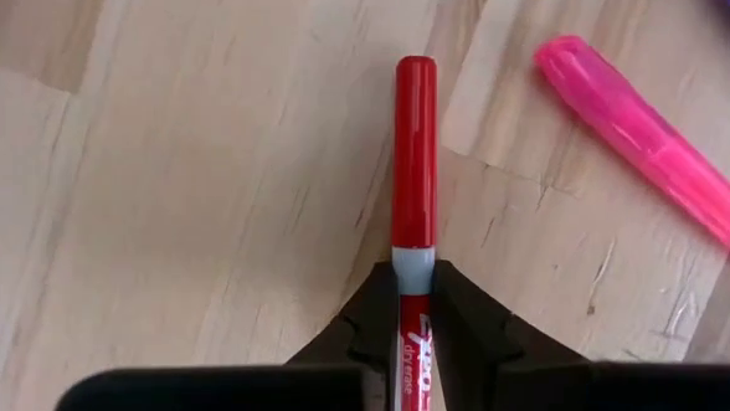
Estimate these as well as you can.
What's the depth to the pink highlighter at (649, 143)? No need to be exact. Say it as you would aloud.

ten centimetres

distance from camera to the white barrel at (414, 271)? No need to be exact. Say it as you would aloud.

nine centimetres

Please determine how far apart the pink highlighter at (649, 143) and the white barrel at (414, 271) are. No need to be exact. Say it as you would aloud.

seven centimetres

